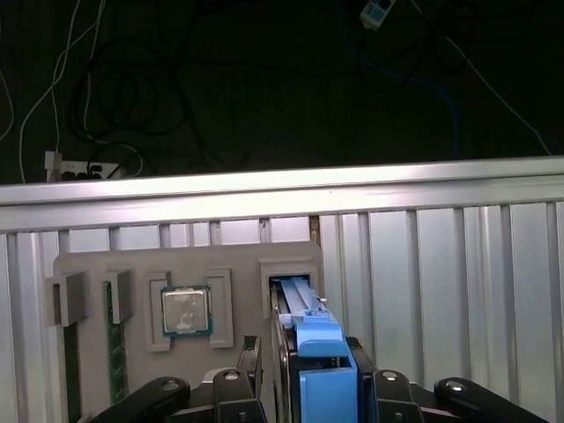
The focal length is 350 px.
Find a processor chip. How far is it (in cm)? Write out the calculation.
Position in the image: (185, 311)
Edge pixels: (161, 312), (210, 309)
Apparent size = sqrt((210 - 161)**2 + (312 - 309)**2) = 49 px
True size ~ 3.6 cm
Depth = focal length * true size / apparent size = 350 * 3.6 / 49 = 25.7 cm
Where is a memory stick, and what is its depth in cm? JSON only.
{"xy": [114, 352], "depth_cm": 24.7}
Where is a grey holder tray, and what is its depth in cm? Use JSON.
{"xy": [237, 263], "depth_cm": 26.9}
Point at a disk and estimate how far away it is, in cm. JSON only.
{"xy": [311, 339], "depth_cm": 12.3}
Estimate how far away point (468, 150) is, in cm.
112.3
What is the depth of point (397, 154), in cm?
111.5
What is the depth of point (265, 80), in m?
1.096
